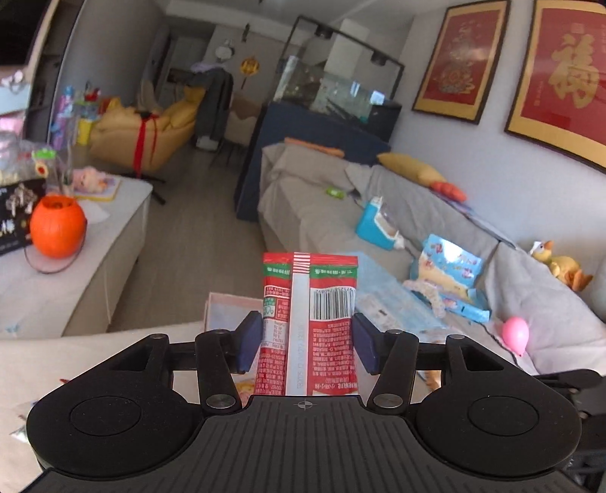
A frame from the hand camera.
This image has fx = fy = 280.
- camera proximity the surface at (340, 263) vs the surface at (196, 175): the surface at (340, 263)
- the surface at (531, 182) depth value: 97 cm
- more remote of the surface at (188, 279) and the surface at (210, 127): the surface at (210, 127)
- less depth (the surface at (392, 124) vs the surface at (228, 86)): the surface at (228, 86)
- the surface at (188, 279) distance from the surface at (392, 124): 180 cm
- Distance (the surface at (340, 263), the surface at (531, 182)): 135 cm
